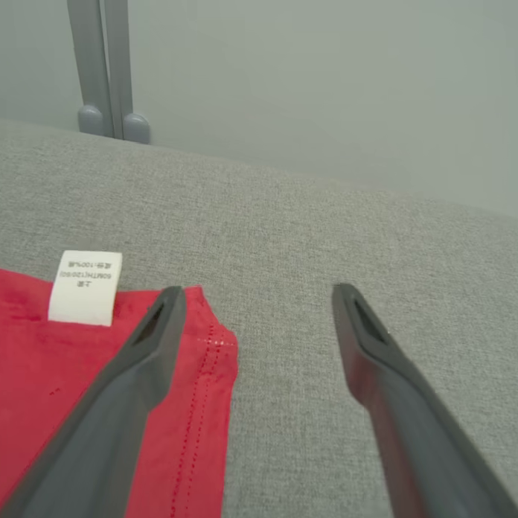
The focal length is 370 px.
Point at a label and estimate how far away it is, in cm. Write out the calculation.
Location: (87, 274)
Endpoints: (80, 322), (90, 251)
Apparent span = sqrt((90 - 80)**2 + (322 - 251)**2) = 72 px
Real span ~ 3.1 cm
Distance from the camera = focal length * real span / apparent span = 370 * 3.1 / 72 = 15.9 cm
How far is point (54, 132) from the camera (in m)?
0.28
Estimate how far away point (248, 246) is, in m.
0.22
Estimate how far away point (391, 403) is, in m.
0.07
